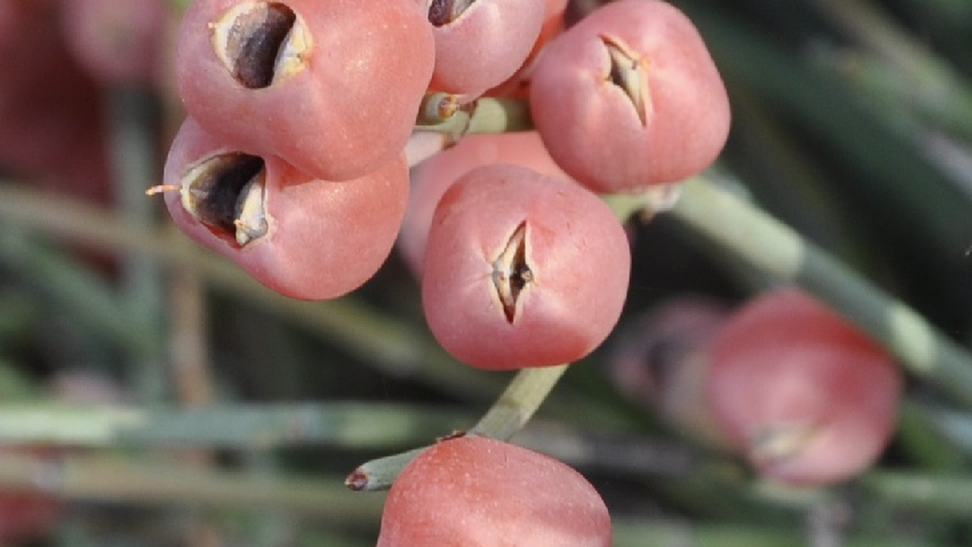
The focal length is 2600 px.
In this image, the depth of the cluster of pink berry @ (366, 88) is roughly 8 cm.
